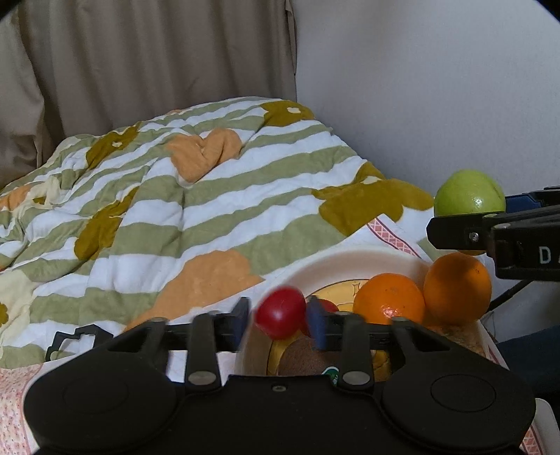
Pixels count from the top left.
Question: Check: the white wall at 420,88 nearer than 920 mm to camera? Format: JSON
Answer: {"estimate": true}

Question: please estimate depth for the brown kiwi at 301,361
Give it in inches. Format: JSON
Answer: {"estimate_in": 5.9}

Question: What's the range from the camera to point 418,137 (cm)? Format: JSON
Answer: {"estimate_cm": 63.4}

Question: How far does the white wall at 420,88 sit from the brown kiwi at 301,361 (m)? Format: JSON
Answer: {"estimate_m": 0.729}

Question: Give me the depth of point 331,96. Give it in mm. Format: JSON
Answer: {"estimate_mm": 889}

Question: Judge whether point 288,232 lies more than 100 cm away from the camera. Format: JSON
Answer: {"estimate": false}

